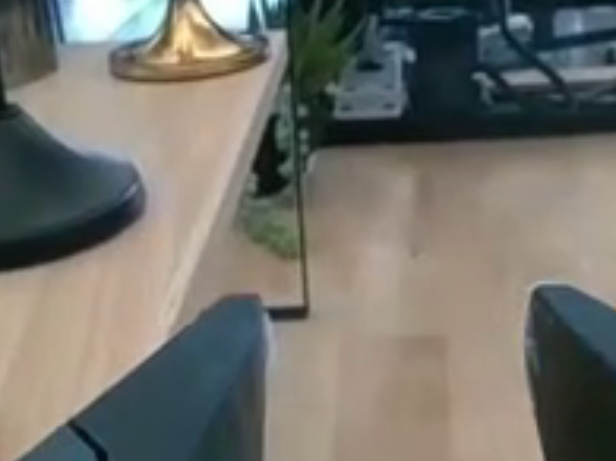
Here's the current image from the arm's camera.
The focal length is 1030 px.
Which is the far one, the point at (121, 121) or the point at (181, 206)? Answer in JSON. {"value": "point at (121, 121)"}
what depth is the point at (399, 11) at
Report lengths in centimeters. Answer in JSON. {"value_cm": 74.1}
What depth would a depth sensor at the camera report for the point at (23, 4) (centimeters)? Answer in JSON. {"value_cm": 39.1}
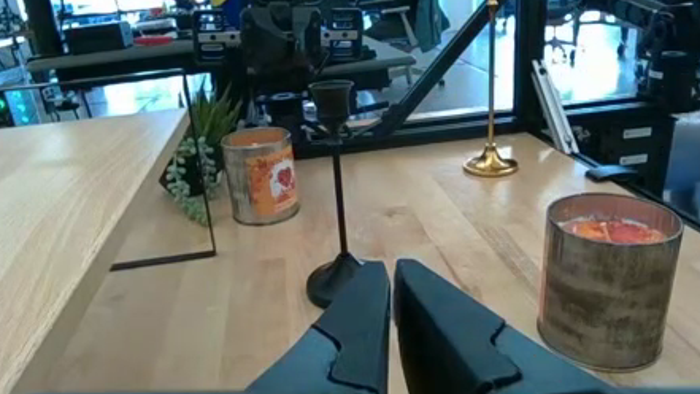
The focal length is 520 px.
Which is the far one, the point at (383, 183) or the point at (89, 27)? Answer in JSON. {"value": "point at (89, 27)"}
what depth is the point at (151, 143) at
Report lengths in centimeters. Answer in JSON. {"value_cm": 34.0}
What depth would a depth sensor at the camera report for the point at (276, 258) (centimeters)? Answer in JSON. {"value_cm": 48.6}
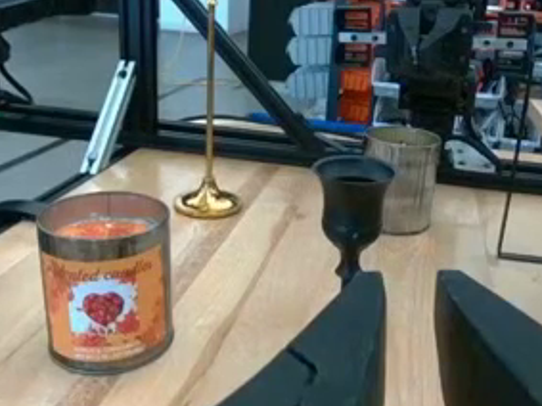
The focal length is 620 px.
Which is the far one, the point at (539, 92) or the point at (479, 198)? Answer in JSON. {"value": "point at (539, 92)"}
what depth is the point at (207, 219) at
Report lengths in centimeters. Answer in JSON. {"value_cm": 61.5}
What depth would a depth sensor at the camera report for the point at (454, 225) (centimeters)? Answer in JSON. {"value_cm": 61.6}
